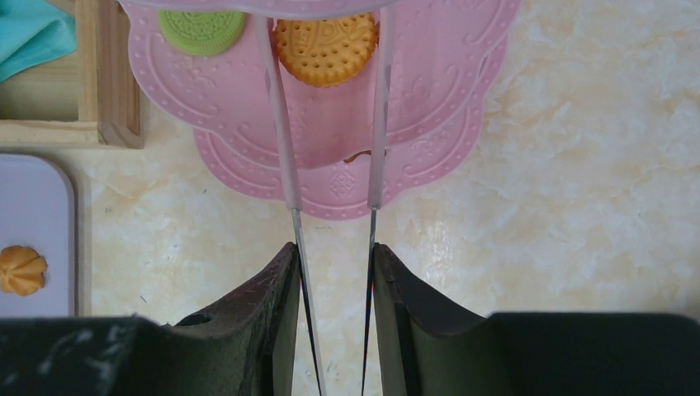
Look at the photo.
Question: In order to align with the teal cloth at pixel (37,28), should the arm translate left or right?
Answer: Left

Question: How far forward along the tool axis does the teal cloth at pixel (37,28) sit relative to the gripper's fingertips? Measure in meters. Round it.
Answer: 0.20 m

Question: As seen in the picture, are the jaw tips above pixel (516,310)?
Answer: Yes

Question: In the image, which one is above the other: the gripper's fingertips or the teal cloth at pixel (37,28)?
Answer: The teal cloth at pixel (37,28)

